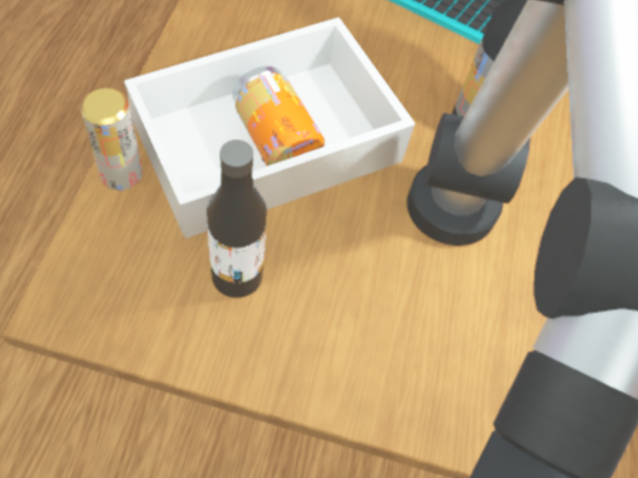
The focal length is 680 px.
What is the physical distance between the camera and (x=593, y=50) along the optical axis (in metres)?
0.415

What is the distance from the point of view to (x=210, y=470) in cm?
140.4

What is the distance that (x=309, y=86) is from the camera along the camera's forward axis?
947mm

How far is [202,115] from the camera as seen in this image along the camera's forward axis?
35.48 inches

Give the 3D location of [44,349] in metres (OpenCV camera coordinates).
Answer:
(-0.301, 0.121, 0.721)

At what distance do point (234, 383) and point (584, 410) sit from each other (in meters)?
0.420

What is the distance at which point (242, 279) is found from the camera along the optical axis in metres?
0.736

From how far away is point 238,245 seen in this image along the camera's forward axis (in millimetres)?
671

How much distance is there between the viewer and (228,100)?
3.017ft

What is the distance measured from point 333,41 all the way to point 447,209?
0.293 meters

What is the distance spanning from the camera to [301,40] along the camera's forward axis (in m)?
0.903

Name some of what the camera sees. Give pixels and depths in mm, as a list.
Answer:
- can (113, 138): 742 mm
- jar (275, 115): 813 mm
- bottle (237, 224): 646 mm

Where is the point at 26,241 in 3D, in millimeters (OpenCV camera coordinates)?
(-727, 6, 1627)
